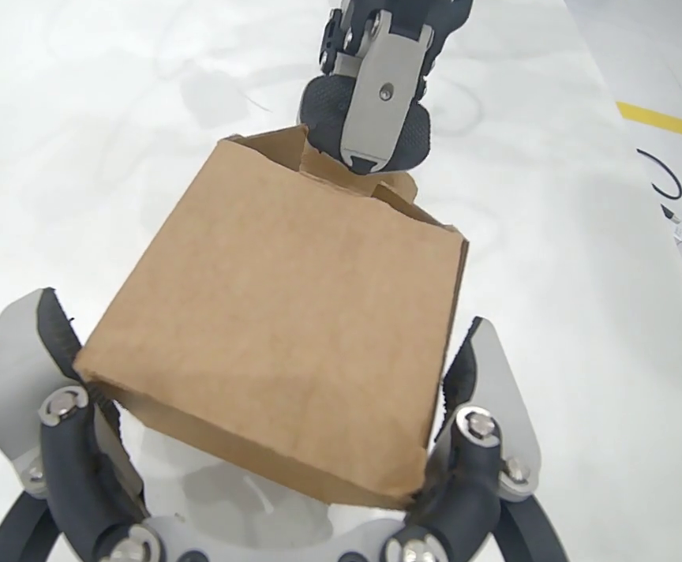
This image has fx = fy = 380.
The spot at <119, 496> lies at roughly 2.5 inches from the camera.
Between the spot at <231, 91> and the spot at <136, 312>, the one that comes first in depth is the spot at <136, 312>.
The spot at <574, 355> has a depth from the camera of 8.5 inches.
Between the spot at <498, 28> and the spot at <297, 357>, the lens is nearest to the spot at <297, 357>.
